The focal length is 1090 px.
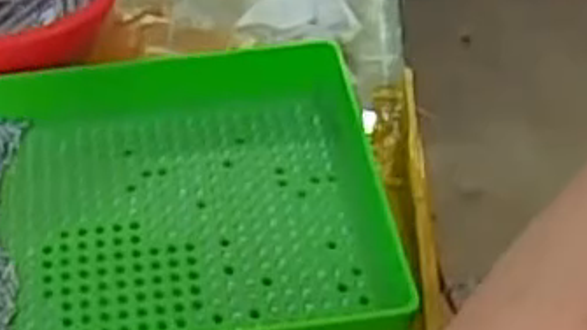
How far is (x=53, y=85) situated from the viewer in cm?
46.7

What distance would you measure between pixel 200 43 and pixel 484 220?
0.867 metres

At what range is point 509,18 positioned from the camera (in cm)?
166.5

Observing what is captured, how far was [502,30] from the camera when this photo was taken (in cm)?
164.1

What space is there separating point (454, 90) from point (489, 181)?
0.149 meters

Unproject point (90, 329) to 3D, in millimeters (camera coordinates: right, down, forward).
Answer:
(-76, 61, 409)

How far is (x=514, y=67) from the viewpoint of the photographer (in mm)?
1599

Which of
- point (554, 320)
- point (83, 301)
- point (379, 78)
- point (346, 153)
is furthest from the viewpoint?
point (379, 78)

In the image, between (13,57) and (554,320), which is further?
(13,57)

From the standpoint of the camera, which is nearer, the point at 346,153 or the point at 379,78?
the point at 346,153

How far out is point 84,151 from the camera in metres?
0.471

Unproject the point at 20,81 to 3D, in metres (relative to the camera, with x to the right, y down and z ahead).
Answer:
(-0.118, -0.036, 0.463)

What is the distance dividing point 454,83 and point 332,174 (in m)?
1.090

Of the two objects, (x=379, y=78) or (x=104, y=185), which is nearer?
(x=104, y=185)

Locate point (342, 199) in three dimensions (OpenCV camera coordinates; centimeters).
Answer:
(2.0, 1.4, 45.3)

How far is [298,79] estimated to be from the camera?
0.490m

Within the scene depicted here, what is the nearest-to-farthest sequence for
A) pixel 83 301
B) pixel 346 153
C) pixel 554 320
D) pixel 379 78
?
1. pixel 554 320
2. pixel 83 301
3. pixel 346 153
4. pixel 379 78

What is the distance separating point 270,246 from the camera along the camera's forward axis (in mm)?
438

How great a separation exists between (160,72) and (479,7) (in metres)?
1.241

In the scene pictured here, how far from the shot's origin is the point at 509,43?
1627 millimetres

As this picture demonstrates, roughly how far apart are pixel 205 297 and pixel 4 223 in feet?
0.293

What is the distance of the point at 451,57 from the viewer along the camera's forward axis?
156.6 cm

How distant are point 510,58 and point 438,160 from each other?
270 mm
